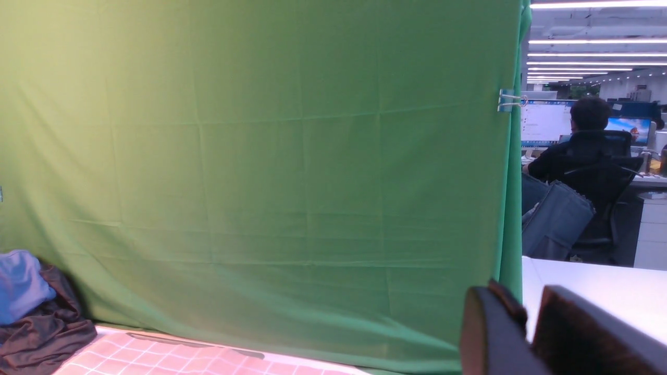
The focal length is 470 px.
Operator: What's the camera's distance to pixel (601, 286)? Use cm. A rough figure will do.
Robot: 124 centimeters
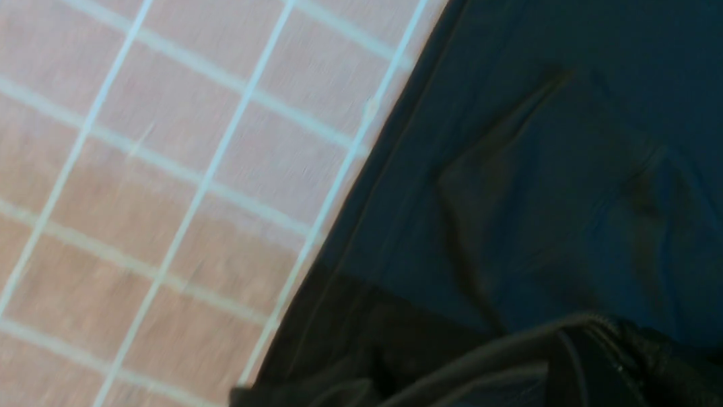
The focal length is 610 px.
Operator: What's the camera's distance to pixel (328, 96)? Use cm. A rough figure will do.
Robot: 25 centimeters
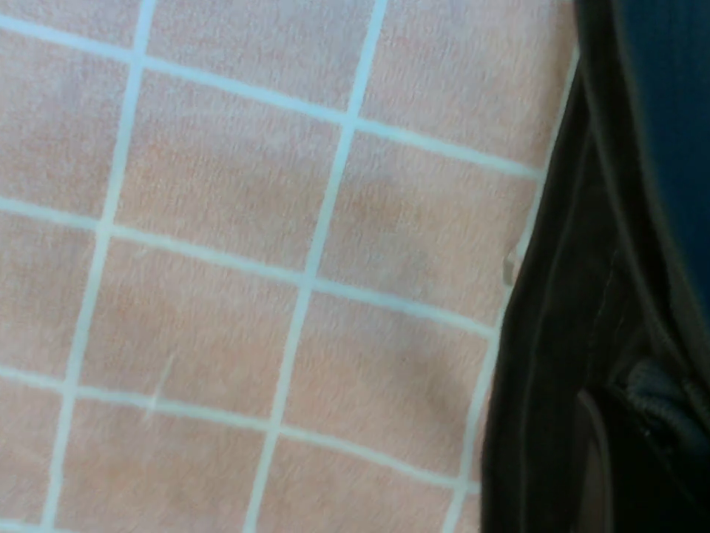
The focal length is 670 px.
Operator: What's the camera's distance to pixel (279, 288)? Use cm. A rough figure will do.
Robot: 16 centimeters
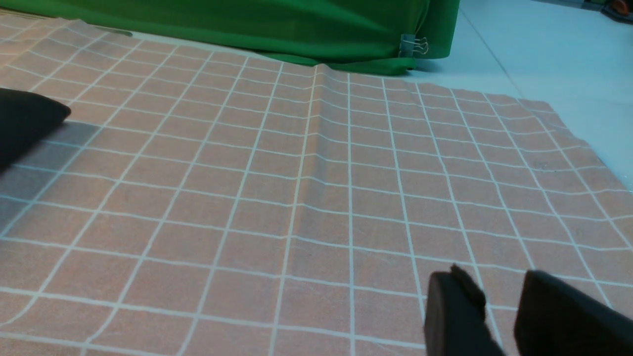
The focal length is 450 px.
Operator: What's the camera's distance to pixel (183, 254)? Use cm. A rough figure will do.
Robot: 30 centimeters
